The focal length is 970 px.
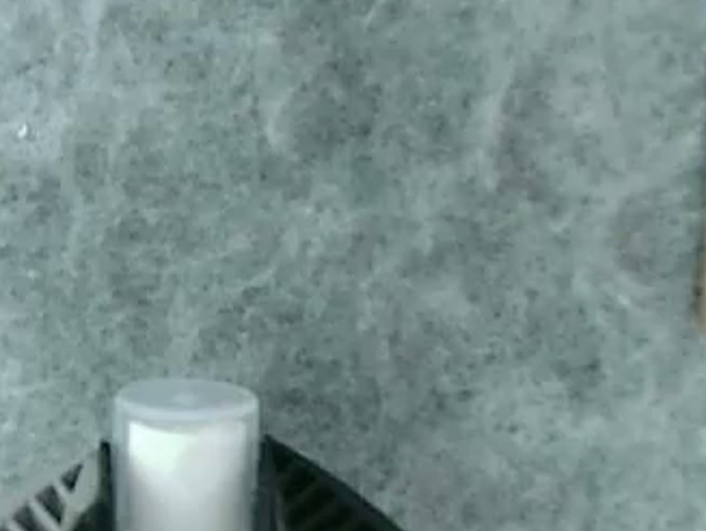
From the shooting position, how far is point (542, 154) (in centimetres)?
12.4

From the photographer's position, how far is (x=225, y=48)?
117mm

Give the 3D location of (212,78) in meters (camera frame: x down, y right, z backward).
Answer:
(-0.022, -0.017, -0.117)

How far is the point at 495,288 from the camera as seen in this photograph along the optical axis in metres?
0.125

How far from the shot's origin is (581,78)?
0.124 metres

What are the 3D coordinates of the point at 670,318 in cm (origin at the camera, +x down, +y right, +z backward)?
(0.7, 3.9, -12.8)

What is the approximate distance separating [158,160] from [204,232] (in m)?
0.010

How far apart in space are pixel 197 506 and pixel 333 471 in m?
0.021

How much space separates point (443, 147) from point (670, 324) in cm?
3.7

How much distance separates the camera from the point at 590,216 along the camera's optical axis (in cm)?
12.6

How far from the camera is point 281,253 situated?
120mm

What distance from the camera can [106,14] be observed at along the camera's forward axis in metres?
0.115

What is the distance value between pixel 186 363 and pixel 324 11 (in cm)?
4.5

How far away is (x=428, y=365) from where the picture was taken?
4.90 inches

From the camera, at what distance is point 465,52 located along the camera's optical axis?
121 millimetres

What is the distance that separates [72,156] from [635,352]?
74 millimetres

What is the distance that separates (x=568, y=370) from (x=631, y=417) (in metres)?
0.011

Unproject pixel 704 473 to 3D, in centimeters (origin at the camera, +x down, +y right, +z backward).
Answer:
(2.7, 4.5, -13.1)
